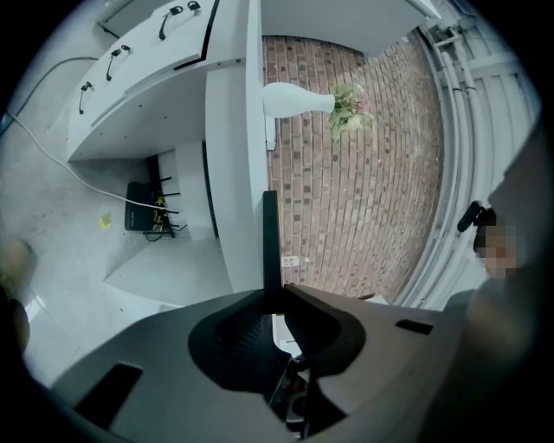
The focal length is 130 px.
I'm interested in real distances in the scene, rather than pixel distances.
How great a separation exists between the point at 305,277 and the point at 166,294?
36.83 inches

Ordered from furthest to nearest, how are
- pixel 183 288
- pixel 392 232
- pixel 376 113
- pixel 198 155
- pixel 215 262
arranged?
pixel 392 232, pixel 376 113, pixel 198 155, pixel 215 262, pixel 183 288

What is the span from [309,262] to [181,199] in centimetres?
94.7

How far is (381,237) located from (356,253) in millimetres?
265

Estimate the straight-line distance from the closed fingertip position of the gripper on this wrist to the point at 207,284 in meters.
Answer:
0.380

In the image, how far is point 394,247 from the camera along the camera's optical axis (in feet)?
3.205

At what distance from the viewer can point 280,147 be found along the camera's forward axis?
26.23 inches

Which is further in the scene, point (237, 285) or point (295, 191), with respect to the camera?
point (295, 191)

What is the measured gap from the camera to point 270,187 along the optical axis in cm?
73.9

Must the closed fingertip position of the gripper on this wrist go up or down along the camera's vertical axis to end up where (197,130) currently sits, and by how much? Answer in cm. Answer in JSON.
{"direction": "up", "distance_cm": 39.8}

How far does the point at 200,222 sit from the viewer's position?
62.2 cm

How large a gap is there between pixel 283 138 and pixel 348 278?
1.233 m

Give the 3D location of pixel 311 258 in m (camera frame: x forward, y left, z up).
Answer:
(0.933, -0.254, -0.292)

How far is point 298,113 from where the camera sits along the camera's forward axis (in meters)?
0.320

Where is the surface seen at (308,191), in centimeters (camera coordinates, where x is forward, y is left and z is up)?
(76.2, -18.9, 16.6)

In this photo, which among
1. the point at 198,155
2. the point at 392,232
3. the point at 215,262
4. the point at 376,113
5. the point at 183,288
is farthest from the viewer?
the point at 392,232

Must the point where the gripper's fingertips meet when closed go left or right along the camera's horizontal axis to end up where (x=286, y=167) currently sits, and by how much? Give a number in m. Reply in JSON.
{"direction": "right", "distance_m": 0.043}

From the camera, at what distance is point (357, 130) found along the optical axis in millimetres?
642

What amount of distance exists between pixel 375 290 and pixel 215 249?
1.679 metres

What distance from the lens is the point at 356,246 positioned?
927 mm

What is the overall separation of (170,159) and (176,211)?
0.290 metres

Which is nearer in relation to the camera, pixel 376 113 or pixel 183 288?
pixel 183 288

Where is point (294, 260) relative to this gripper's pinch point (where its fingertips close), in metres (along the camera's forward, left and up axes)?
(0.665, -0.100, -0.197)

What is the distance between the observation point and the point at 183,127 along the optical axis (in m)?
0.346

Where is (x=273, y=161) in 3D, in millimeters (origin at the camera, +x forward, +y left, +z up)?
(691, 17, 323)

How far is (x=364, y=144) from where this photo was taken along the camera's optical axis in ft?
2.204

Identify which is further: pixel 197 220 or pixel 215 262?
pixel 197 220
